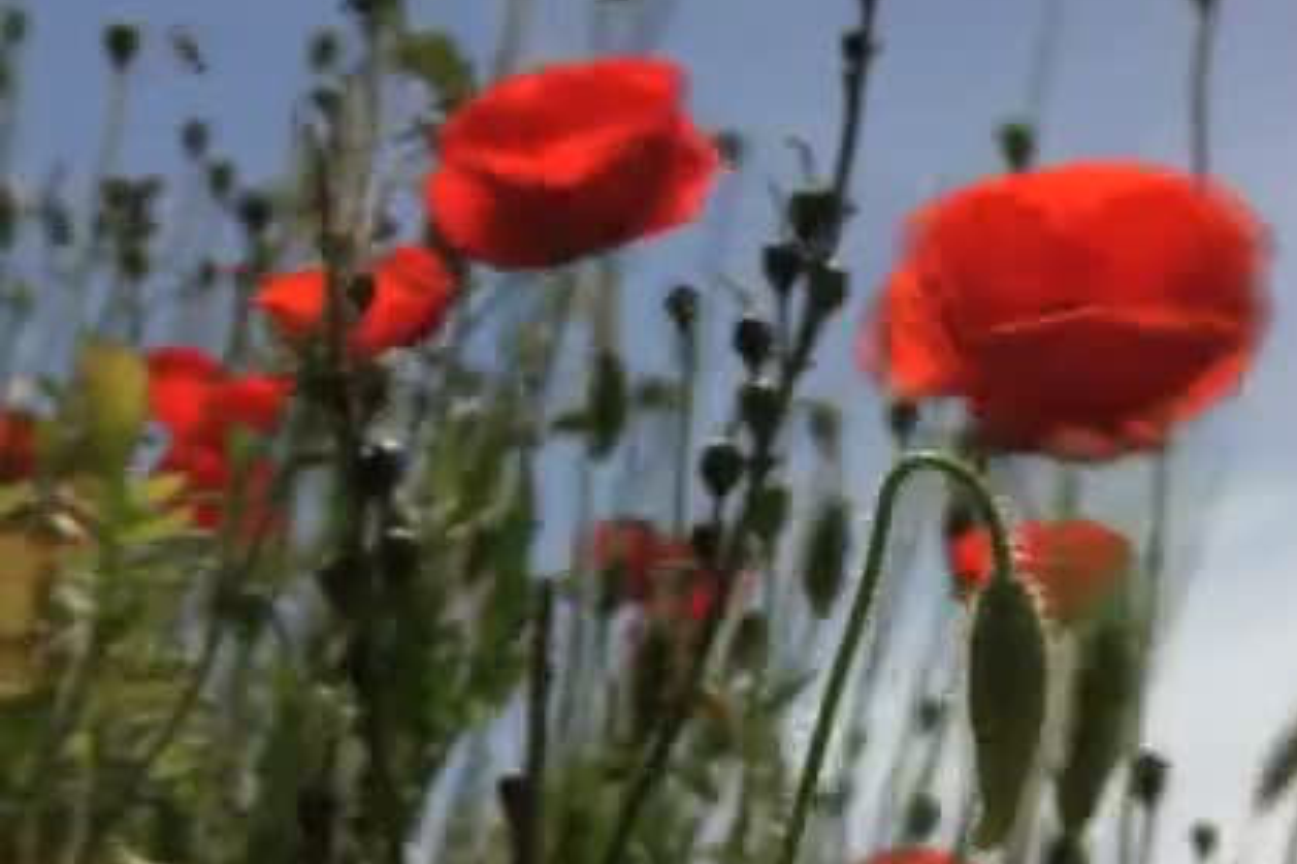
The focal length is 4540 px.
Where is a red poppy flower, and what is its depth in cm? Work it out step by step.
Position in the image: (1075, 305)
Edges: (865, 336), (1264, 286)
Size in pixels = √((1264 - 865)² + (336 - 286)²) = 402 px
Physical size ≈ 6.0 cm
Distance from the camera = focal length × physical size / size in pixels = 4540 × 6.0 / 402 = 67.8 cm
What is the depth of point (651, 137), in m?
0.815
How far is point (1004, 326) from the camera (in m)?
0.667
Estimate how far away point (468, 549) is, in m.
0.784
